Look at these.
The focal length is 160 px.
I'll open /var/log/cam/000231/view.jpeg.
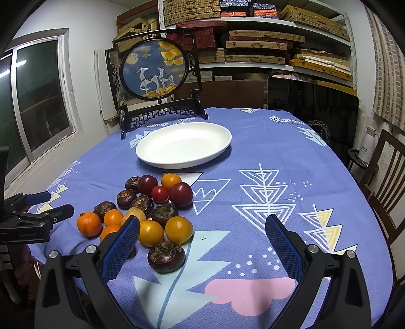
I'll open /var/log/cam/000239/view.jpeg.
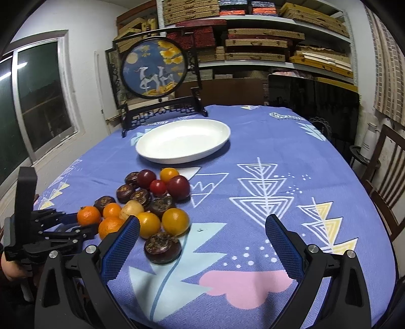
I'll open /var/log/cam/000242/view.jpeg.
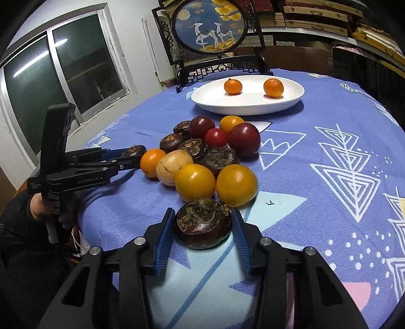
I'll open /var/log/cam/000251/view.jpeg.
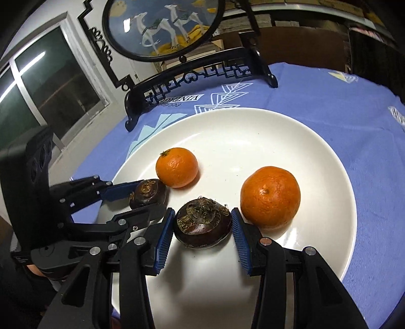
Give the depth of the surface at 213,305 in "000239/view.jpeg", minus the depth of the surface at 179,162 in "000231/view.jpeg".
-19.7 centimeters
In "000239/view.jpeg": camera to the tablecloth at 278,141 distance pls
38.9 centimeters
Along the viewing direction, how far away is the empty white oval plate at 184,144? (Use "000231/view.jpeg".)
43.5 centimeters
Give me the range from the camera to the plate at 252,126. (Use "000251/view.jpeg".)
17.6 centimeters
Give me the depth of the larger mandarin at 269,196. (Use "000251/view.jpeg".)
9.1 centimeters
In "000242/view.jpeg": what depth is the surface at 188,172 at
13.5 centimeters
